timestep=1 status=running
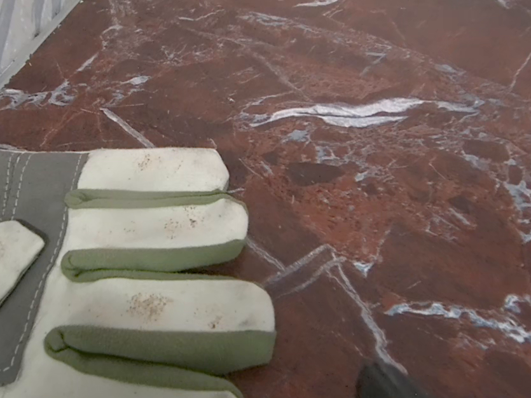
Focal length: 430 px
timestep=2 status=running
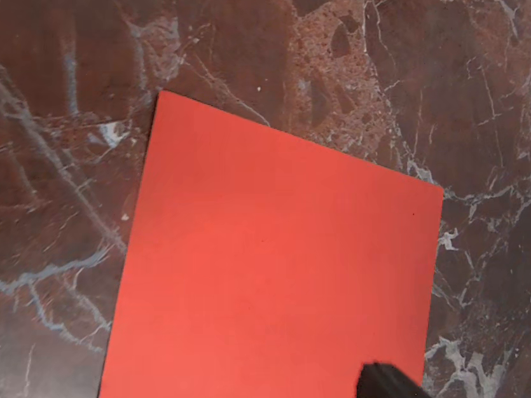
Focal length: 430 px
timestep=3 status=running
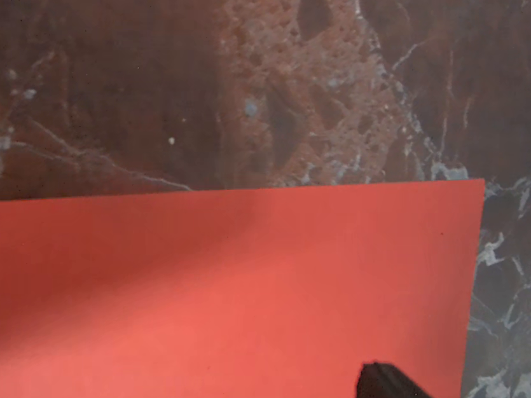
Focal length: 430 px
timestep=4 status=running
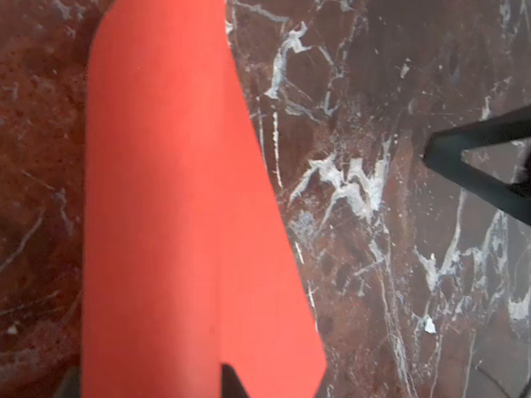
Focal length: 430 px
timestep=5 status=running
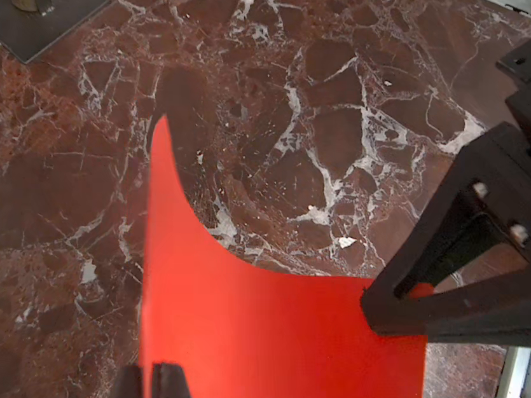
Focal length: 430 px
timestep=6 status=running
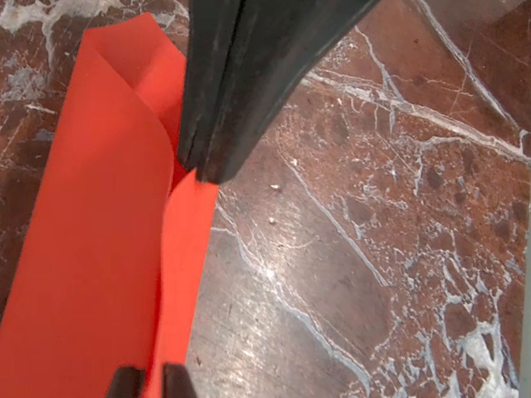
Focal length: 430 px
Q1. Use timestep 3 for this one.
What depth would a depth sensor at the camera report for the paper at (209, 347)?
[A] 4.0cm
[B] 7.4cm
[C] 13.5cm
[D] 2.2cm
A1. C

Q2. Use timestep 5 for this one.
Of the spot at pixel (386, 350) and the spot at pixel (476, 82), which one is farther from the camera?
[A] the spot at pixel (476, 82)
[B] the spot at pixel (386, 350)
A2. A

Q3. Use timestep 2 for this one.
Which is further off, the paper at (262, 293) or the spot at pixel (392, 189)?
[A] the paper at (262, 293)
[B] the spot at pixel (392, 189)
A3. B

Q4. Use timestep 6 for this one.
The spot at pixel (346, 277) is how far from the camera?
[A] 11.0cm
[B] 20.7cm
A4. B

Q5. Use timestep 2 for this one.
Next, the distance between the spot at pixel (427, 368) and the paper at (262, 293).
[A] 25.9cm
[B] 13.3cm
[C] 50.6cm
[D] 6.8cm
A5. B

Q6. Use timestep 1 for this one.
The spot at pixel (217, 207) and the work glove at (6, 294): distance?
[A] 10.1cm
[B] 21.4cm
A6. A

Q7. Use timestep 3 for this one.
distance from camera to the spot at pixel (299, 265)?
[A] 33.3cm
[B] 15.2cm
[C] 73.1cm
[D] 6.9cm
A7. B

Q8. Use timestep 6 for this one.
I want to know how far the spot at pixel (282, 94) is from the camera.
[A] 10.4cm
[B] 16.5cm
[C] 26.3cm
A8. A

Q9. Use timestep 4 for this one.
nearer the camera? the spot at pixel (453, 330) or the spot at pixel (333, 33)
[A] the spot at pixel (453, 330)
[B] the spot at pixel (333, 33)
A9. B

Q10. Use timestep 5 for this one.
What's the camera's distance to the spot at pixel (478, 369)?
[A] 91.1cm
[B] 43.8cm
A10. B

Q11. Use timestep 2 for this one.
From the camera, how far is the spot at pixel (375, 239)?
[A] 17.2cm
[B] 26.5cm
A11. B

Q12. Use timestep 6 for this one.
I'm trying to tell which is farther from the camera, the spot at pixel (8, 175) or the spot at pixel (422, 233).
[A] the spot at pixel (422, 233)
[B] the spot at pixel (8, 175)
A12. A

